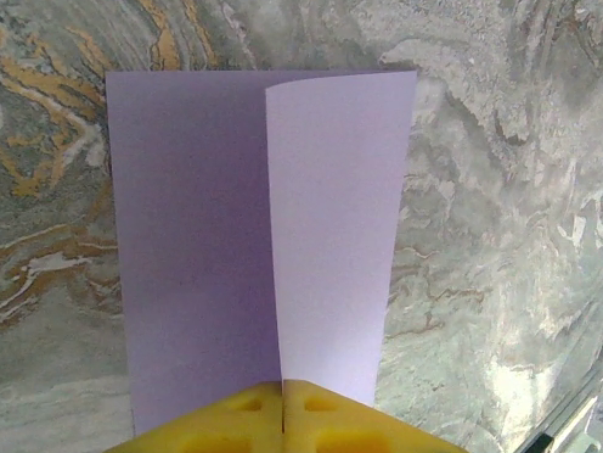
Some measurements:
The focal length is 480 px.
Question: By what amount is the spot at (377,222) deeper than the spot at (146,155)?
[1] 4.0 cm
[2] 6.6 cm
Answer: [2] 6.6 cm

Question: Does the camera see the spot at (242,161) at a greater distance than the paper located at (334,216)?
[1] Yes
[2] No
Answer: [2] No

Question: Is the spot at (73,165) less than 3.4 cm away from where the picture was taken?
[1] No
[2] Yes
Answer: [1] No

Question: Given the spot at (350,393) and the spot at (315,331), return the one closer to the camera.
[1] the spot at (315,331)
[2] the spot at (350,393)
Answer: [1] the spot at (315,331)

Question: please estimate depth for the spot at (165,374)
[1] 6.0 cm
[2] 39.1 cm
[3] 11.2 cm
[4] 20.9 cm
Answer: [3] 11.2 cm

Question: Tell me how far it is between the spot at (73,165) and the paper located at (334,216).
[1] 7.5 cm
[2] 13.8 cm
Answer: [1] 7.5 cm

